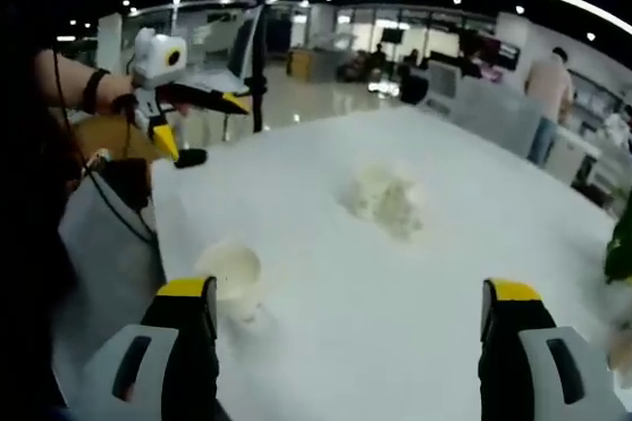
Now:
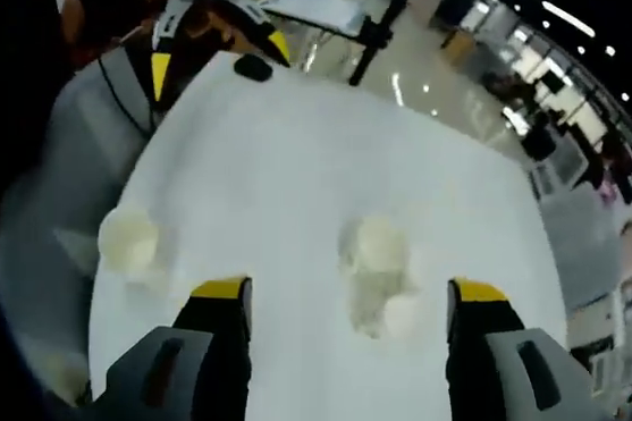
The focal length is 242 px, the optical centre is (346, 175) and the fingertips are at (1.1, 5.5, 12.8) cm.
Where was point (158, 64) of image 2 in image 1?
[163, 134]
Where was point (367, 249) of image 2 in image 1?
[368, 184]
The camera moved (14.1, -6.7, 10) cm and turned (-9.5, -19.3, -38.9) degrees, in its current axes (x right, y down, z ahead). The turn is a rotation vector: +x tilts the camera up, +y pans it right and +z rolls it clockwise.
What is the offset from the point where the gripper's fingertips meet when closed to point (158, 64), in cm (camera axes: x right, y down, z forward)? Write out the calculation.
Same point in image 1: (163, 134)
Lens distortion: too large to triangulate
Depth ≈ 15.9 cm
Right of the camera ≈ -17.9 cm
Down from the camera ≈ -10.6 cm
Offset = (right, down, depth) − fingertips = (-17.9, -10.6, 15.9) − (1.1, 5.5, 12.8) = (-19.0, -16.1, 3.1) cm
Is that point where the fingertips would close? no
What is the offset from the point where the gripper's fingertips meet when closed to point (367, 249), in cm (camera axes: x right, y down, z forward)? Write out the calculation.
Same point in image 1: (368, 184)
Lens distortion: small
Corrected for the turn = (368, 184) rotated by (9.5, 19.3, 38.9) degrees = (452, 187)
Parallax in x = 452 − 367 = 85 px
Pixels from centre = 452 − 346 = 106 px
Depth = (focal length × move right − pixels from centre × move ahead) ÷ parallax = (242 × 14.1 − 106 × 10) ÷ 85 = (3412.2 − 1060) ÷ 85 = 2352.2 ÷ 85 = 27.7 cm
Right of the camera ≈ 2.5 cm
Down from the camera ≈ 8.7 cm
Offset = (right, down, depth) − fingertips = (2.5, 8.7, 27.7) − (1.1, 5.5, 12.8) = (1.4, 3.2, 14.9) cm
Is that point where the fingertips would close? no
